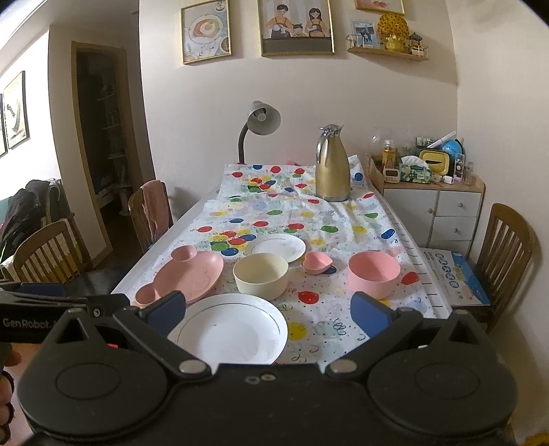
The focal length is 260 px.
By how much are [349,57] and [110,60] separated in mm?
2892

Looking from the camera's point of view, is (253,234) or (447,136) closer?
(253,234)

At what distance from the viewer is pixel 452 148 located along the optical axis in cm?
107.8

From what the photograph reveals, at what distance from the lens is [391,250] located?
0.618 meters

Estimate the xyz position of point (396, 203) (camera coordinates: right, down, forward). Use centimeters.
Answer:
(57.4, -13.3, 104.9)

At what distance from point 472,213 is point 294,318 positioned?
1171 mm

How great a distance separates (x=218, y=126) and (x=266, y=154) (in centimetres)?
31.8

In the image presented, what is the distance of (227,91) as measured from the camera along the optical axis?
121.7cm

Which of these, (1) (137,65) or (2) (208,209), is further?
(1) (137,65)

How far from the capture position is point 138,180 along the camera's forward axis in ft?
9.176

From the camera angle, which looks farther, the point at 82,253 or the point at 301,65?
the point at 82,253

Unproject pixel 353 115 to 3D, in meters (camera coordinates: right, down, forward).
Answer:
(0.442, -0.622, 1.201)

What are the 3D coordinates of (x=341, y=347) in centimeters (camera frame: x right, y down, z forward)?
(12.0, 19.0, 38.4)

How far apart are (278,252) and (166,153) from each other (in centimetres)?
114.0

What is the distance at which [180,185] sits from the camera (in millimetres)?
1508

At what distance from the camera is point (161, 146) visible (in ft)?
4.602

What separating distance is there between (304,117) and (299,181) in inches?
15.48

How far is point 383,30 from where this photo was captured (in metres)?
0.899

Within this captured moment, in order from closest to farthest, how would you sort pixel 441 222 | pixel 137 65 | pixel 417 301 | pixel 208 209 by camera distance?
1. pixel 417 301
2. pixel 208 209
3. pixel 441 222
4. pixel 137 65

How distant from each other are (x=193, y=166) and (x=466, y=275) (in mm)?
1566

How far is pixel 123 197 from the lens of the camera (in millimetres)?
3048

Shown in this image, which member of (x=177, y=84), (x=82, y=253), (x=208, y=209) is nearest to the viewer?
(x=208, y=209)

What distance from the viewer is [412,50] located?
89.8 centimetres
